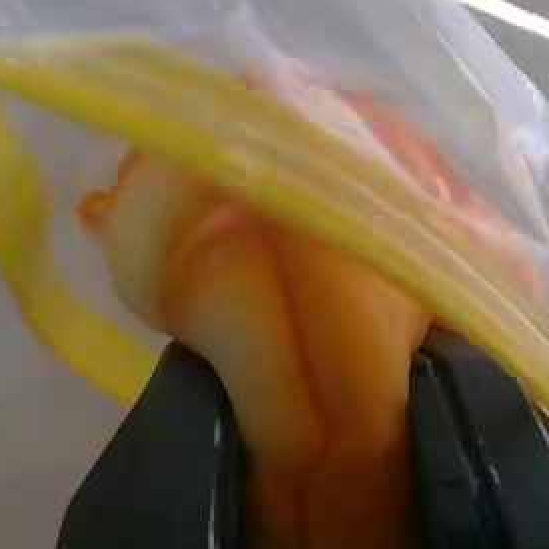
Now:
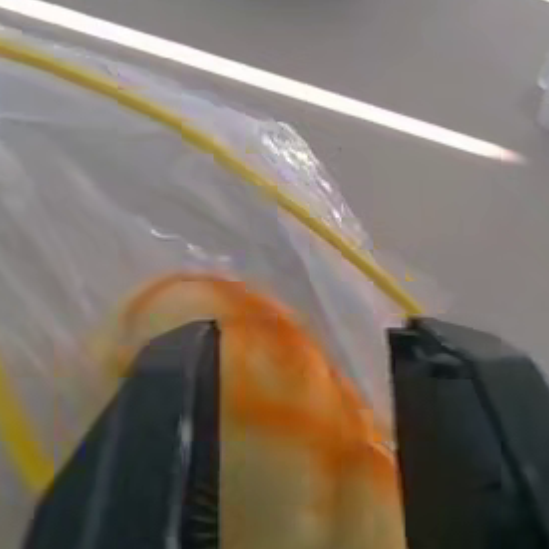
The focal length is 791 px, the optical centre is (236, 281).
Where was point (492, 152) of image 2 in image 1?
out of view
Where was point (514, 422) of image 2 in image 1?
on the gripper
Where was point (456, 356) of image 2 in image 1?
on the gripper
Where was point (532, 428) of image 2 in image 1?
on the gripper
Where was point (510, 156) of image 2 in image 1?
out of view
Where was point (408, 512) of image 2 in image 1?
on the gripper
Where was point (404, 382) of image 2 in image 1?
on the gripper
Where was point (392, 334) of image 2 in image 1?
on the gripper
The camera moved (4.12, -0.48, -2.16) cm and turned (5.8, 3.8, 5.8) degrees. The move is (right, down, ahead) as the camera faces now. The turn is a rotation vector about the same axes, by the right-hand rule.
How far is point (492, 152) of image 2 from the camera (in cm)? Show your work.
Same point in image 1: out of view, so can't triangulate
Depth by eye: about 38.3 cm
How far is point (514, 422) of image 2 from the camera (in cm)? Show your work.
Same point in image 1: it moves with the camera, so can't triangulate
Depth by eye: about 6.9 cm
